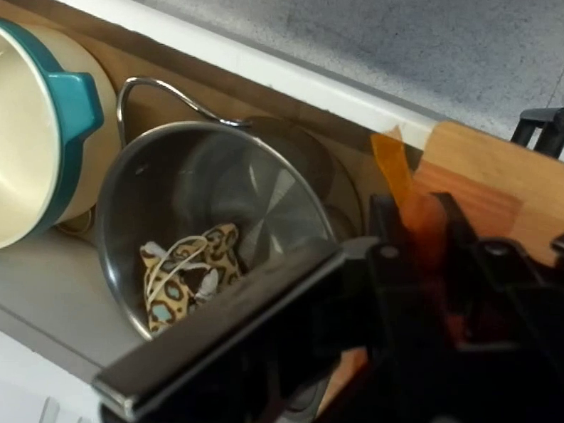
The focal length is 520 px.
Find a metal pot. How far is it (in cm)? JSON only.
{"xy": [242, 171], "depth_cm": 30.9}
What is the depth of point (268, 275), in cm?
12.0
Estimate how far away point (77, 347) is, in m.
0.250
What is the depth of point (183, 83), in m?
0.299
